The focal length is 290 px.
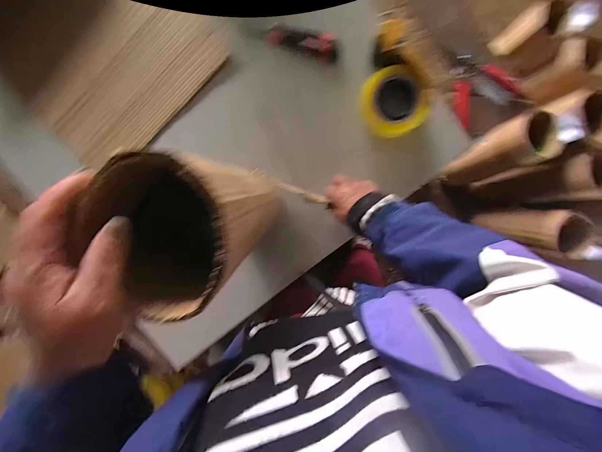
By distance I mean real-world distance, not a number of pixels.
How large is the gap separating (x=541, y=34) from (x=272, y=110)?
86.7 cm

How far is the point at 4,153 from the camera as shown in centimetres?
65.1

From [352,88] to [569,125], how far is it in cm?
66.5

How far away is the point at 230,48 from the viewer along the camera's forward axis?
577 millimetres

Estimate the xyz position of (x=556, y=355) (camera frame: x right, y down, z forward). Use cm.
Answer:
(16.0, 8.1, 18.1)

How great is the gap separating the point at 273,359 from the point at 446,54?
2.079 ft

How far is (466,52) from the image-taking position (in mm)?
561

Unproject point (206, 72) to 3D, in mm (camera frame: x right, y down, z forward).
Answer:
(-194, -316, 595)

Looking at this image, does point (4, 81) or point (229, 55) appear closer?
point (229, 55)

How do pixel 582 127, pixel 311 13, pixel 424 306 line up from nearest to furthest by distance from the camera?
pixel 424 306, pixel 311 13, pixel 582 127

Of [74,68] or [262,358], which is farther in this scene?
[74,68]

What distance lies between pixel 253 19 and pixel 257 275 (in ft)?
1.67

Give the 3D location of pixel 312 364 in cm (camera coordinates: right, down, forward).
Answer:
(0.9, 11.0, 23.1)

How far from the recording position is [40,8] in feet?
2.17

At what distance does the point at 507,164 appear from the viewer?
875mm

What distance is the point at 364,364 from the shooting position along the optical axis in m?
0.21

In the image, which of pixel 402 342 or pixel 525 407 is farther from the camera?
pixel 402 342

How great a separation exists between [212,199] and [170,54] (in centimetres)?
56.1

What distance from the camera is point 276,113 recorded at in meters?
0.61

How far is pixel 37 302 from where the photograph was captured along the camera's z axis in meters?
0.17

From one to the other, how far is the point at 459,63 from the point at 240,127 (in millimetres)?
457

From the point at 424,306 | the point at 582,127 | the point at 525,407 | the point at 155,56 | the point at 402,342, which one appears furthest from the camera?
the point at 582,127

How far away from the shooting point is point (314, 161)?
62.7 centimetres
